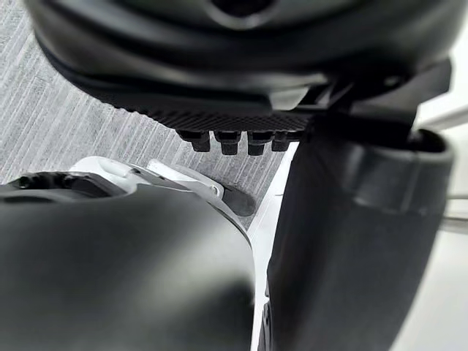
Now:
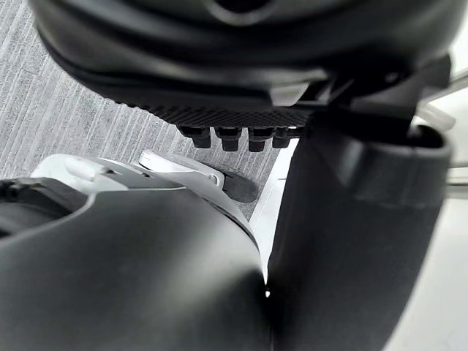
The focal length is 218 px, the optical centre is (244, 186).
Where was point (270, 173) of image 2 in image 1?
[268, 189]
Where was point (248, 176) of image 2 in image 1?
[246, 190]
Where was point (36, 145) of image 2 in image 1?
[44, 149]
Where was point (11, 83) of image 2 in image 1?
[24, 89]
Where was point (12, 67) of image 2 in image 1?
[26, 74]
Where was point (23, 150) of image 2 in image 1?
[30, 153]
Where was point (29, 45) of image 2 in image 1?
hidden
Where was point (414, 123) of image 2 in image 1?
on the gripper
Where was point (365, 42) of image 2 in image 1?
on the gripper
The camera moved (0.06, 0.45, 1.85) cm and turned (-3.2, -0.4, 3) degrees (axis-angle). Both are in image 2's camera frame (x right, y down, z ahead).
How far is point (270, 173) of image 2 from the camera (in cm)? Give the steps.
Match in image 1: (268, 189)
Lens distortion: small
Without the rotation = (268, 189) rotated by (3.2, 0.4, -3) degrees = (269, 176)
Disparity in y = 176 - 173 = 3 px, too small to triangulate
Depth by eye ≈ 61.1 cm
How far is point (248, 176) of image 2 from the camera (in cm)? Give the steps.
Match in image 1: (246, 190)
Lens distortion: small
Without the rotation = (246, 190) rotated by (3.2, 0.4, -3) degrees = (247, 178)
Disparity in y = 178 - 176 = 2 px, too small to triangulate
Depth by eye ≈ 61.5 cm
